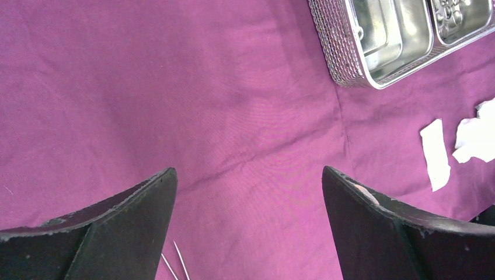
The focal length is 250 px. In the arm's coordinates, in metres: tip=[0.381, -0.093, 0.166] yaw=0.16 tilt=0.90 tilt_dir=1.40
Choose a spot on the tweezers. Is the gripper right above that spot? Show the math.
Tweezers: at (179, 254)
Going straight down, the gripper lands at: (198, 151)
Offset right in the image ≈ -0.023 m
Offset up in the image ≈ -0.118 m
Image right, in the arm's axes = (cos(yaw), sin(yaw)) = (cos(0.16), sin(0.16)) = (0.987, 0.159)
Image up, in the arm's axes = (-sin(yaw), cos(yaw)) = (-0.159, 0.987)
Move = offset right · image right + offset up · image up = -0.023 · (0.987, 0.159) + (-0.118) · (-0.159, 0.987) = (-0.004, -0.120) m
Target = tip + move = (0.381, -0.093) + (-0.004, -0.120) = (0.377, -0.213) m
Length of the move = √((-0.004)² + (-0.120)²) = 0.120 m
Lined up (within 0.02 m)? 0.120 ≥ 0.02, so no
